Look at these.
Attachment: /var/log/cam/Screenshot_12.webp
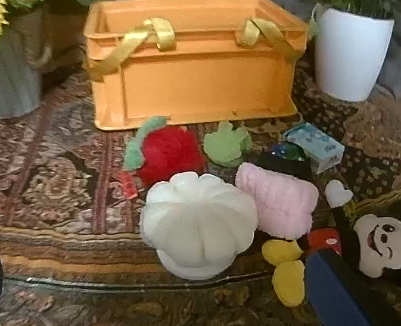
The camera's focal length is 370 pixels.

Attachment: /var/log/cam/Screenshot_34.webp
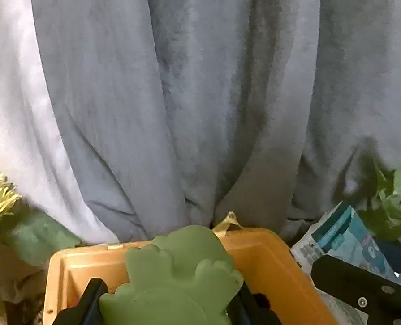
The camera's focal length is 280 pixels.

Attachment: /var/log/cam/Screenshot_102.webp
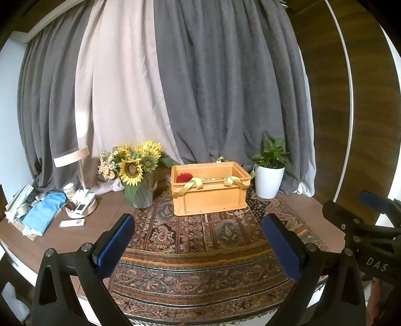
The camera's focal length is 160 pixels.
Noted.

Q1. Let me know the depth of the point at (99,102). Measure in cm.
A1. About 56.7 centimetres

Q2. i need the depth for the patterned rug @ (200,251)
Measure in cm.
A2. About 40.3 centimetres

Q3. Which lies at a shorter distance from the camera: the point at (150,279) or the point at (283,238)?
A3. The point at (283,238)

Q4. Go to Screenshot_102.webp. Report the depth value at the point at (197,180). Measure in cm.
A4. About 52.1 centimetres

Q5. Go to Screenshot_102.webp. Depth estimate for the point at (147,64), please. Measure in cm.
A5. About 56.3 centimetres

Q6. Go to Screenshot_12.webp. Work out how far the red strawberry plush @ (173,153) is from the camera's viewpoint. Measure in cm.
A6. About 37.7 centimetres

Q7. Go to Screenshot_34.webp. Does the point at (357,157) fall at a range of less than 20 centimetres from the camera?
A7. No

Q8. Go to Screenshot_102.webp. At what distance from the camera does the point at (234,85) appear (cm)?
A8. About 58.8 centimetres

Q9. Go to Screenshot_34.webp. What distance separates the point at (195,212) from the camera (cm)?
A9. About 39.4 centimetres

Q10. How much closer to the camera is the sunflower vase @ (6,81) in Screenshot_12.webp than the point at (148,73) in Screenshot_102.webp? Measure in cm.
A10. 10.4 centimetres

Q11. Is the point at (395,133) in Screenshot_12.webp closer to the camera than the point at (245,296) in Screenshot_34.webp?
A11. No

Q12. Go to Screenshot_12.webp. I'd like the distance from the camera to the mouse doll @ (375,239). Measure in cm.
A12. About 29.5 centimetres

